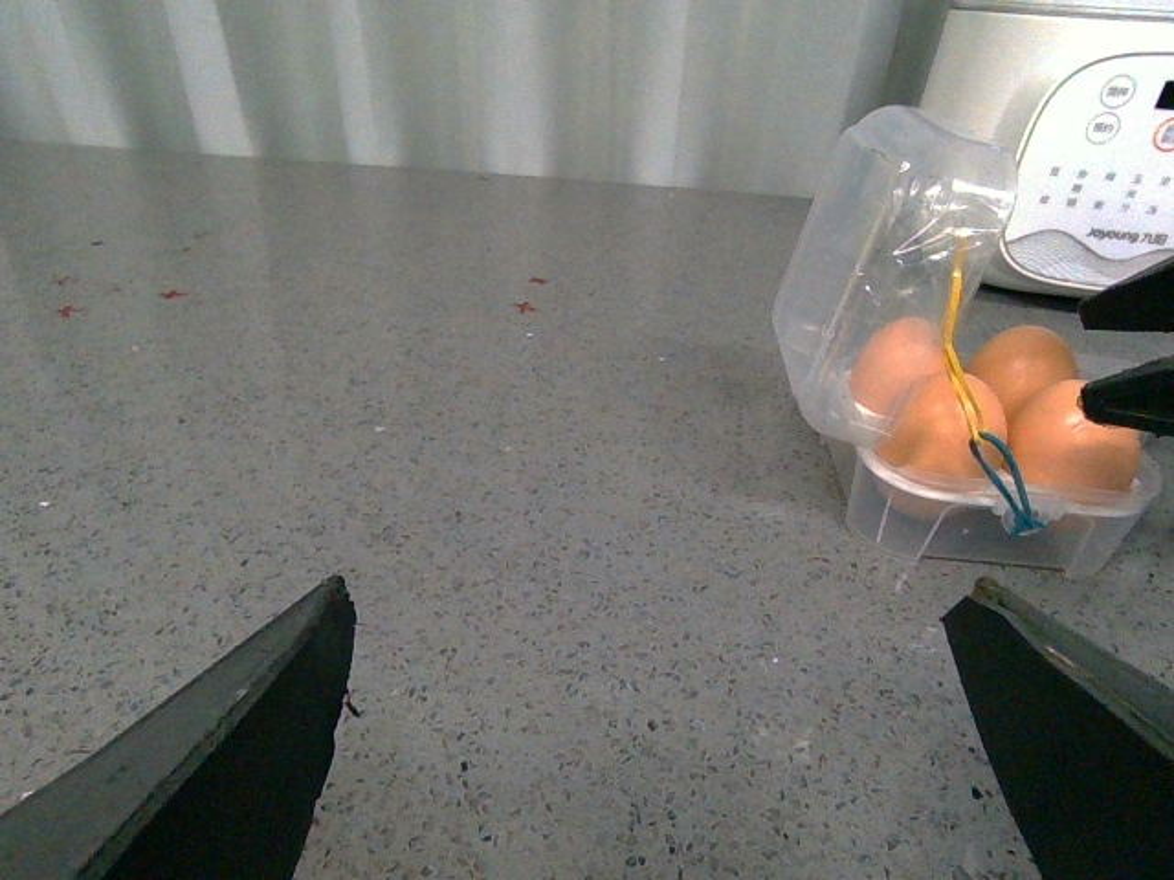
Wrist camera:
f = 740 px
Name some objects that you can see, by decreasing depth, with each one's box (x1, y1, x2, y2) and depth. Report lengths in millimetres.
white Joyoung appliance: [921, 0, 1174, 297], 412 mm
brown egg: [967, 324, 1079, 420], 275 mm
brown egg: [849, 317, 945, 416], 242 mm
brown egg: [875, 372, 1007, 478], 241 mm
brown egg: [1009, 380, 1141, 495], 240 mm
yellow and blue string: [943, 240, 1044, 537], 236 mm
clear plastic container: [774, 106, 1161, 578], 203 mm

